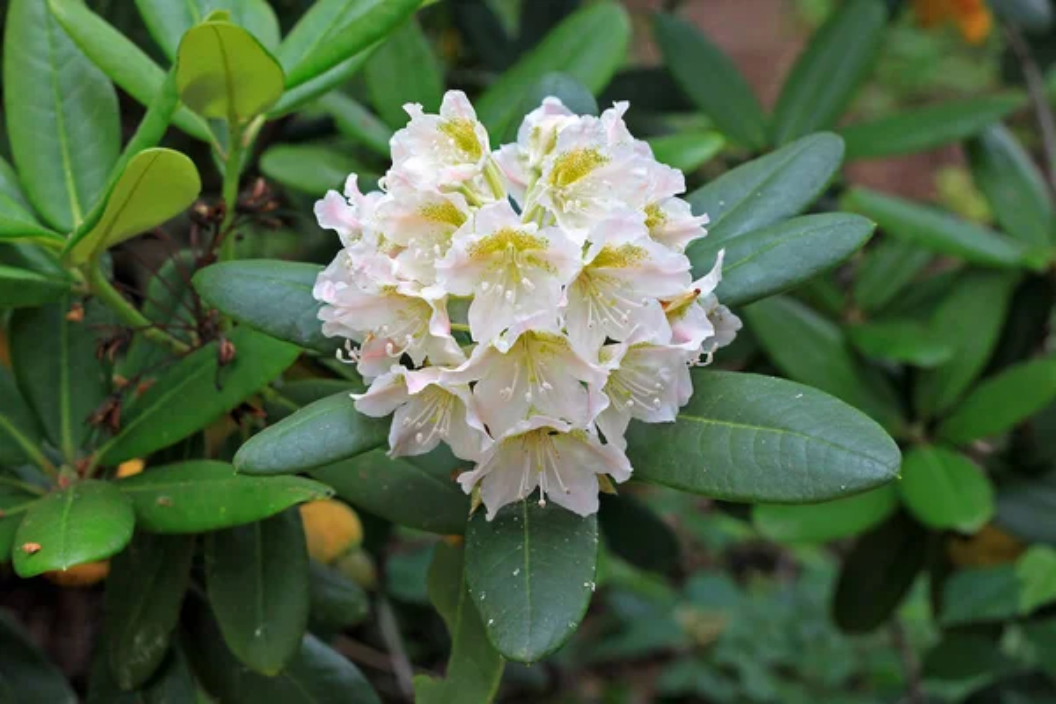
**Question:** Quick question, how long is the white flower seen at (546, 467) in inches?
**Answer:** 2.4 inches

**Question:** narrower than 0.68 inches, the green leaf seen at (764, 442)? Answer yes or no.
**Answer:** no

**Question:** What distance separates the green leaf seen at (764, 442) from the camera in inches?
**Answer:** 22.2 inches

